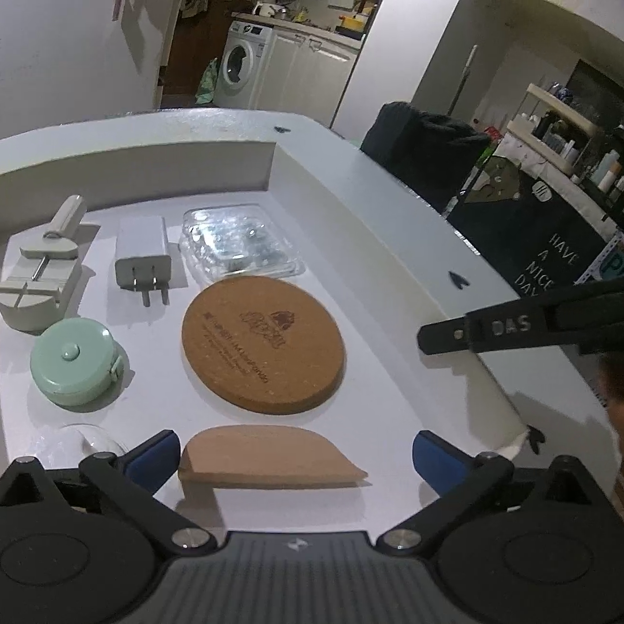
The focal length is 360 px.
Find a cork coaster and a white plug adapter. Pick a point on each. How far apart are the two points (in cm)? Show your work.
Cork coaster: at (261, 343), depth ≈ 20.3 cm
White plug adapter: at (143, 263), depth ≈ 20.0 cm
Gap in the image plane ≈ 8.8 cm
Depth gap = 20.3 - 20.0 = 0.3 cm
Straight-line distance = √(gap in the image plane² + depth gap²) = √(8.8² + 0.3²) = 8.8 cm
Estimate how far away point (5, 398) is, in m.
0.144
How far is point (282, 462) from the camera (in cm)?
15.8
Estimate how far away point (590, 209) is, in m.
0.881
